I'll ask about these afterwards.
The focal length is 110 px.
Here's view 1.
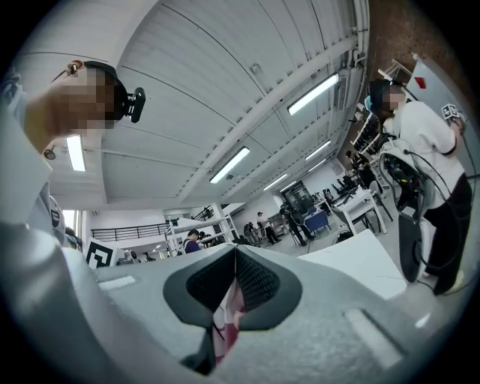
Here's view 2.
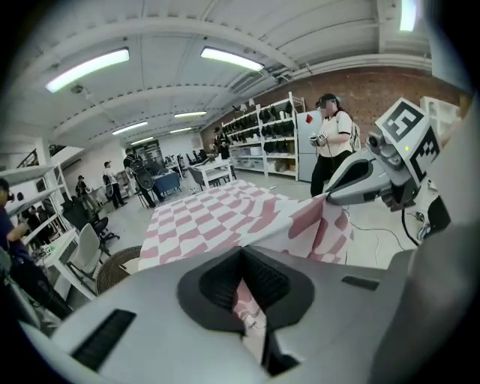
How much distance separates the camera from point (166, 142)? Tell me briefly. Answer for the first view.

The camera is separated from point (166, 142) by 160 centimeters.

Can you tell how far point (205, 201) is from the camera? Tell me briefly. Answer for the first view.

The depth of point (205, 201) is 412 centimeters.

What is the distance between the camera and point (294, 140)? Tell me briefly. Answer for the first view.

Seen from the camera, point (294, 140) lies at a depth of 313 centimeters.

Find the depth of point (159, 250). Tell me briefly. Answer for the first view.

Along the camera's viewing axis, point (159, 250) is 696 centimeters out.

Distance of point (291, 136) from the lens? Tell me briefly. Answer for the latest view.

Point (291, 136) sits 240 centimeters from the camera.

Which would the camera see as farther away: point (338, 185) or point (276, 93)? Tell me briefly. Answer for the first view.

Of point (338, 185) and point (276, 93), the one sitting further away is point (338, 185).

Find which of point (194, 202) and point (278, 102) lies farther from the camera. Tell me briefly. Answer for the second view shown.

Of point (194, 202) and point (278, 102), the one farther from the camera is point (278, 102).

